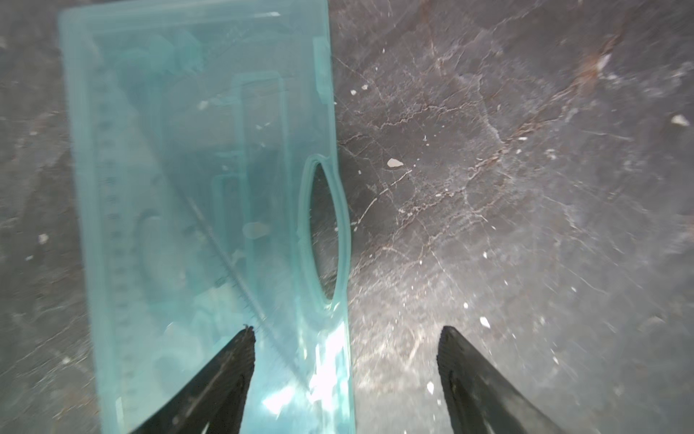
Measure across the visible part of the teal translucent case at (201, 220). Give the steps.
True span ≈ 17.4 cm
Edges: (81, 233), (345, 206)
Span in pixels = √((345 - 81)² + (233 - 206)²) = 265 px
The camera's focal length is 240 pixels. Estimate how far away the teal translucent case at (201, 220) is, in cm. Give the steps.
Distance = focal length × true span / span in pixels = 240 × 17.4 / 265 = 15.8 cm
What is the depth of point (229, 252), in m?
0.153
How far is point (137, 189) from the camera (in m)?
0.154
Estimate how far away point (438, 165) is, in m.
0.143
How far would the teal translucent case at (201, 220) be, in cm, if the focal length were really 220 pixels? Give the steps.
Distance = focal length × true span / span in pixels = 220 × 17.4 / 265 = 14.4 cm
